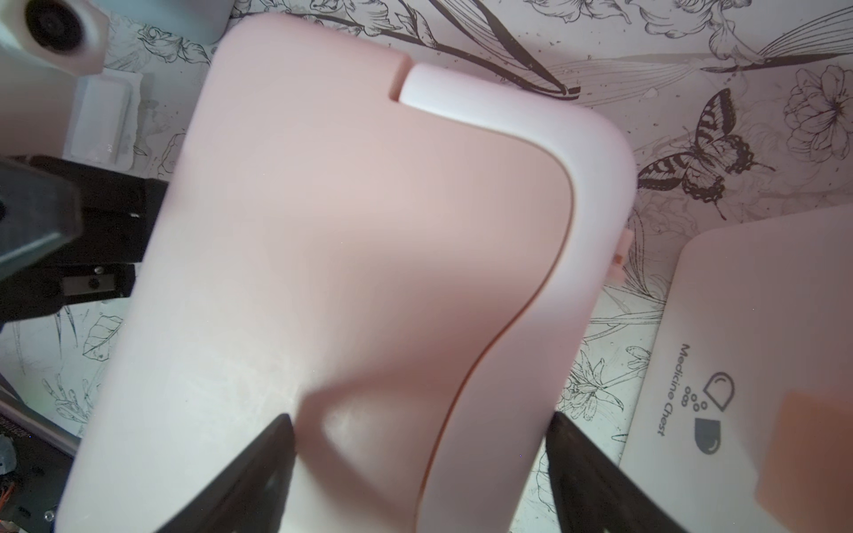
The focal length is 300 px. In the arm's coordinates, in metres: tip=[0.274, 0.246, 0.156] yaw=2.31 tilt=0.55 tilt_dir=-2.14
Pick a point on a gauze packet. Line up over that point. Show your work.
Gauze packet: at (103, 119)
Spot straight below the gripper: (420, 432)
Offset right in the image: about -0.339 m
Offset up in the image: about 0.190 m
Image right, in the arm's axes = (cos(yaw), sin(yaw)) = (cos(2.31), sin(2.31)) = (-0.674, 0.739)
Image up, in the arm's axes = (-sin(yaw), cos(yaw)) = (-0.739, -0.674)
Move = offset right * image right + offset up * image up = -0.339 * (-0.674, 0.739) + 0.190 * (-0.739, -0.674) = (0.088, -0.379) m
New position = tip + move = (0.274, 0.246) + (0.088, -0.379) = (0.362, -0.133) m
Distance to move = sqrt(0.088^2 + (-0.379)^2) = 0.389 m
Lined up before the move (within 0.02 m)? 0.389 >= 0.02, so no
